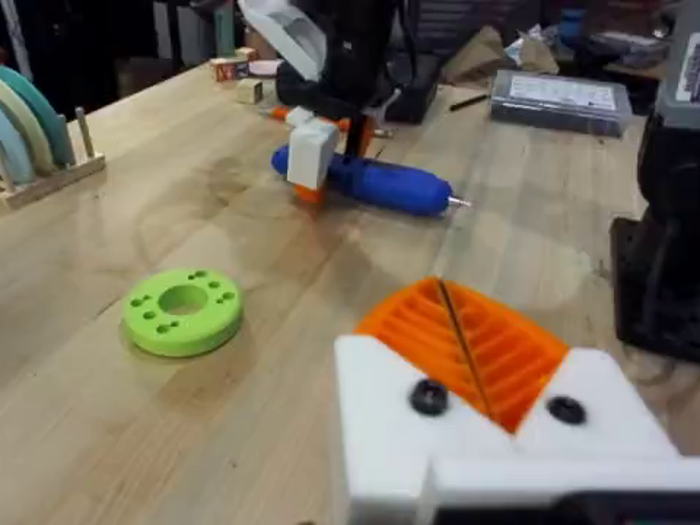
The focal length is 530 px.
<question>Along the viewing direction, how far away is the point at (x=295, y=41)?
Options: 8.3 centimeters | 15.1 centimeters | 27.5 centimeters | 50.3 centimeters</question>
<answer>50.3 centimeters</answer>
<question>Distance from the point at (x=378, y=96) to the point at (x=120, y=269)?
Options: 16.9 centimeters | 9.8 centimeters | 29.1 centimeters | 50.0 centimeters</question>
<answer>29.1 centimeters</answer>
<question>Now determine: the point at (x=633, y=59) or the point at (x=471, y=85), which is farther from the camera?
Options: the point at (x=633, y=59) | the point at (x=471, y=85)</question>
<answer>the point at (x=633, y=59)</answer>
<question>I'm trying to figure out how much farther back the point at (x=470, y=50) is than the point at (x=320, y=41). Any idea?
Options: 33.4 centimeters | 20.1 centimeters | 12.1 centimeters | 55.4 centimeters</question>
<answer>55.4 centimeters</answer>
